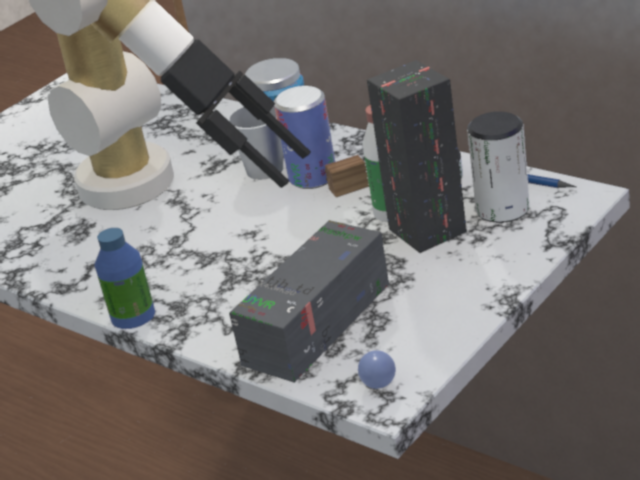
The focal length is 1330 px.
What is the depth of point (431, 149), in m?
1.52
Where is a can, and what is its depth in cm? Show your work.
Position in the image: (310, 130)
Edge pixels: (297, 87), (314, 188)
Size in pixels = sqrt((314 - 297)^2 + (188 - 87)^2) = 102 px
Real size: about 13.3 cm
Depth = focal length * real size / size in pixels = 1330 * 13.3 / 102 = 173.4 cm
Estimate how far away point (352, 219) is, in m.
1.67
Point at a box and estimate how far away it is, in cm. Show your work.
Position in the image: (309, 300)
Edge pixels: (243, 366), (377, 231)
Size in pixels = sqrt((377 - 243)^2 + (366 - 231)^2) = 190 px
Real size: about 21.5 cm
Depth = focal length * real size / size in pixels = 1330 * 21.5 / 190 = 150.5 cm
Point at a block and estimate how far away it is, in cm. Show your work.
Position in the image: (346, 176)
Edge pixels: (342, 160), (352, 191)
Size in pixels = sqrt((352 - 342)^2 + (191 - 160)^2) = 33 px
Real size: about 4.2 cm
Depth = focal length * real size / size in pixels = 1330 * 4.2 / 33 = 169.3 cm
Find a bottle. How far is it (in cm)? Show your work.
Position in the image: (123, 281)
Edge pixels: (108, 228), (136, 327)
Size in pixels = sqrt((136 - 108)^2 + (327 - 228)^2) = 103 px
Real size: about 12.2 cm
Depth = focal length * real size / size in pixels = 1330 * 12.2 / 103 = 157.5 cm
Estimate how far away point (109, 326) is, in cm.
155.6
